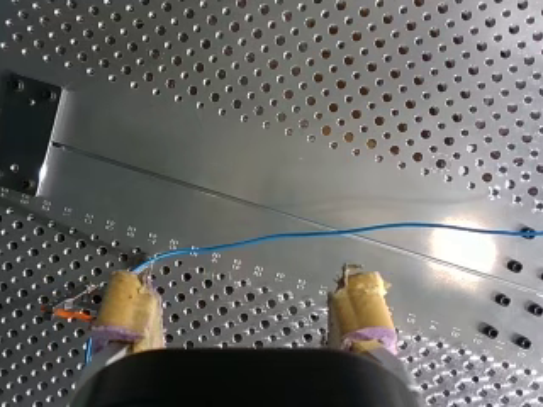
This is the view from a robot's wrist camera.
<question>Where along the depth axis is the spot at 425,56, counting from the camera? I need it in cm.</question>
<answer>44</answer>
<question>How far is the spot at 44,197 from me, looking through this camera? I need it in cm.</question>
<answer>45</answer>
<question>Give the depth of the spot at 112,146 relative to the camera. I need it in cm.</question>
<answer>45</answer>
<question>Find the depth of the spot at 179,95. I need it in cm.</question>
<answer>44</answer>
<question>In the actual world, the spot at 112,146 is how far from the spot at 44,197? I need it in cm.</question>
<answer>8</answer>
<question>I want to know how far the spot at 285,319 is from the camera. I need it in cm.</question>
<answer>46</answer>
